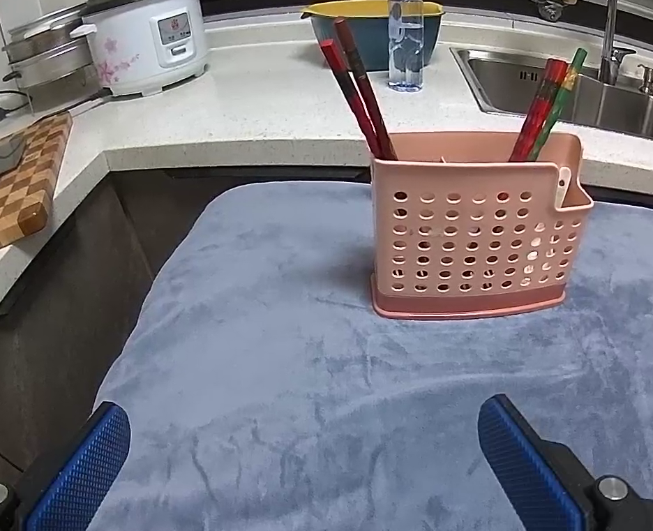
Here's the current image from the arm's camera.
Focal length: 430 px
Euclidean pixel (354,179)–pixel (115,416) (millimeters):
492
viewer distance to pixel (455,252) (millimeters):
320
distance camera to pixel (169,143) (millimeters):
561
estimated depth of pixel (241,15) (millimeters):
998
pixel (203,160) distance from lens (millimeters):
569
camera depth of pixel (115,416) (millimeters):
98
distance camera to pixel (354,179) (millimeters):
557
